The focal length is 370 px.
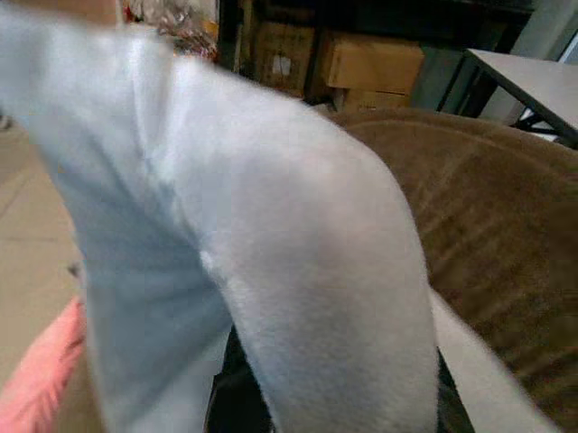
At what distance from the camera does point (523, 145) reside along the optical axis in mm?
524

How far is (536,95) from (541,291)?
1.430 feet

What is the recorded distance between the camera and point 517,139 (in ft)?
1.762

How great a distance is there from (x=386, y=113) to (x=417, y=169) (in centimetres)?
12.3

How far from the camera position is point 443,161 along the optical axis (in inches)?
22.05

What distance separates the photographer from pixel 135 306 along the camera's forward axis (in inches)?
4.51

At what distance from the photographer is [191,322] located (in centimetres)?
11.2

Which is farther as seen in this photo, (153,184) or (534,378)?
(534,378)

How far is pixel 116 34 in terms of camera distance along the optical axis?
0.091 metres

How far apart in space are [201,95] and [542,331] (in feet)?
1.525

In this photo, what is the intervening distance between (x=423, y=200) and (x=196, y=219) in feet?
1.810

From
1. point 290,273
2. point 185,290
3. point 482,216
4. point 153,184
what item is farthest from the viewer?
point 482,216

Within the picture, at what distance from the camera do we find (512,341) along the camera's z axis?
16.59 inches

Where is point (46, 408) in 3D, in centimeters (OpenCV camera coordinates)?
(-34.0, 27.5, 51.9)

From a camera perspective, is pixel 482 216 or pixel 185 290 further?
pixel 482 216

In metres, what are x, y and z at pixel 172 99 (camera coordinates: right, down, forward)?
(-0.026, -0.026, 0.083)

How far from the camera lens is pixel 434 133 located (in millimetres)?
580
